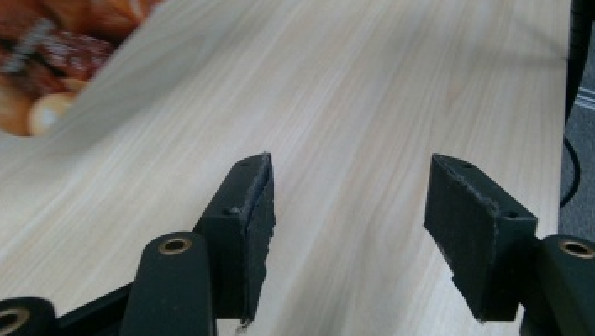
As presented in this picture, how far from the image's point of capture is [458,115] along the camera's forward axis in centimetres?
21.1

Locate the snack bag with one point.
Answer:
[42,29]

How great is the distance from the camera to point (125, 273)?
162 millimetres

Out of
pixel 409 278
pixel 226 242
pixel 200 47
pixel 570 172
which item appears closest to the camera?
pixel 226 242

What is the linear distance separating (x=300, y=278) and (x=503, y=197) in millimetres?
103

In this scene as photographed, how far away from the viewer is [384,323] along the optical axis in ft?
0.488

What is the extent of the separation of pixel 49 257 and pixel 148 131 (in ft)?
0.249

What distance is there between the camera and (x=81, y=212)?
178 millimetres

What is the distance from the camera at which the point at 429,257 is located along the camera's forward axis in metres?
0.163

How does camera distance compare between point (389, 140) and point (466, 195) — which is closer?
point (466, 195)

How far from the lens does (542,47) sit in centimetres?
24.7

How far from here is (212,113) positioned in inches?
8.36

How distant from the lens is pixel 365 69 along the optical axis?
23.3cm

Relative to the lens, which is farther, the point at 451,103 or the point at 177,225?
the point at 451,103

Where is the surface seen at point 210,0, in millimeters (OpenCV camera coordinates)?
(-65, -126, 275)

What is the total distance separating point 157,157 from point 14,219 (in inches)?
2.68

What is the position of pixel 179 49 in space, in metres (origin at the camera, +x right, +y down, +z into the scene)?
(-0.078, -0.079, 0.243)

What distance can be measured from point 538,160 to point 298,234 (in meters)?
0.139
